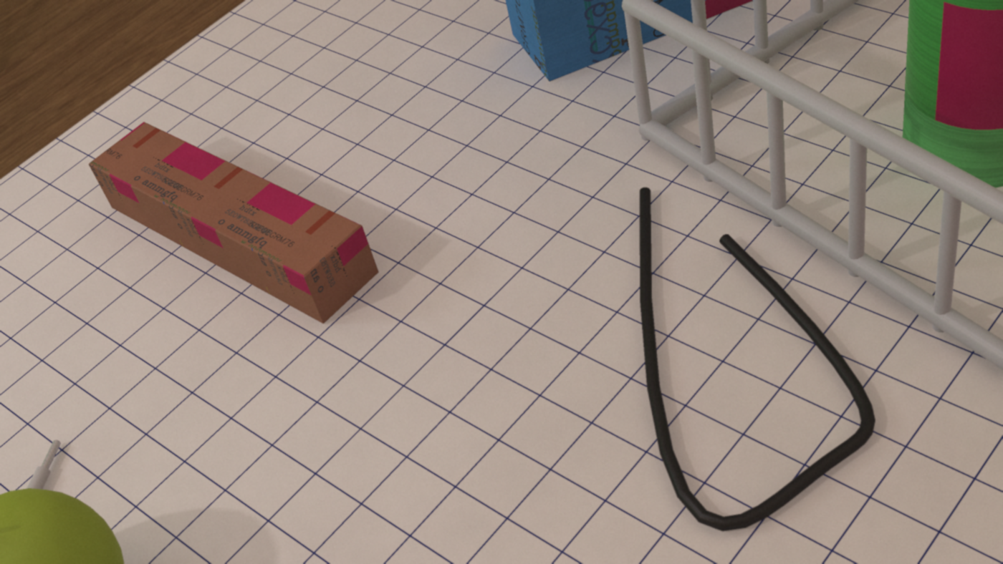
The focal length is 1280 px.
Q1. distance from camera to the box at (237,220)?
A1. I'd estimate 70.1 centimetres.

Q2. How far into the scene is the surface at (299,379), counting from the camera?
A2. Maybe 66.2 centimetres.

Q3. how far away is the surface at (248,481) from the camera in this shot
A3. Maybe 62.1 centimetres.

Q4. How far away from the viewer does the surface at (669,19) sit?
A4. The camera is 65.4 centimetres from the surface at (669,19).

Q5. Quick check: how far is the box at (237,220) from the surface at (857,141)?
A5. Around 33.1 centimetres, point to point.

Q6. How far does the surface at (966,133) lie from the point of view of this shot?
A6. The surface at (966,133) sits about 64.5 centimetres away.

